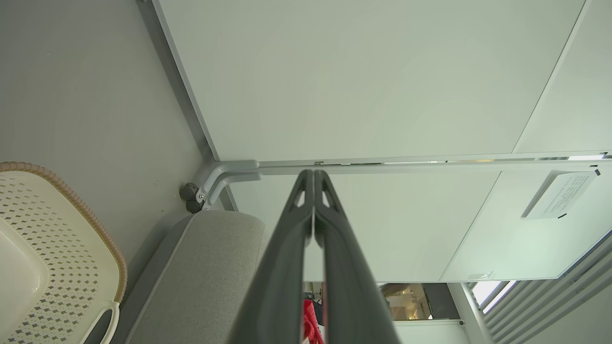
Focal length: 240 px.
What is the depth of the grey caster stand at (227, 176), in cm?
87.4
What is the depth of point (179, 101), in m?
0.83
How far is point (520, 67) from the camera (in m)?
0.67
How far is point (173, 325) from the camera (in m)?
0.46
